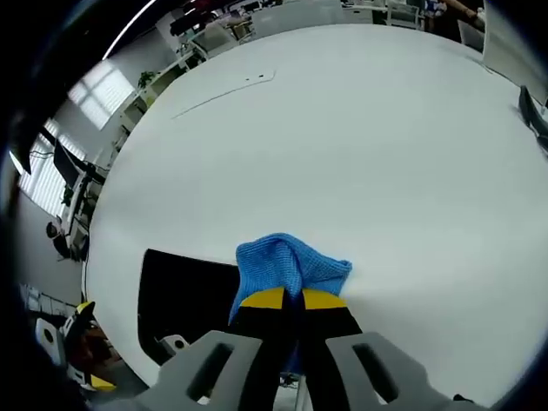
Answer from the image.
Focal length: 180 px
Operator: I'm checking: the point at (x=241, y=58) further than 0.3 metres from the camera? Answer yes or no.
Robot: Yes.
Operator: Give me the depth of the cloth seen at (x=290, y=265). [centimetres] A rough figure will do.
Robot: 11
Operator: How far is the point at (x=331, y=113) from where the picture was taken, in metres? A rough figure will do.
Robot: 0.20
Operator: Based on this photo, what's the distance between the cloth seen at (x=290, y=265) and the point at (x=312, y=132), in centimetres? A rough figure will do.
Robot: 16
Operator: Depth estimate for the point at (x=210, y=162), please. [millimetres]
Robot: 237
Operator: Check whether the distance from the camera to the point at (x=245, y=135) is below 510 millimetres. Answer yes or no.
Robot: Yes.
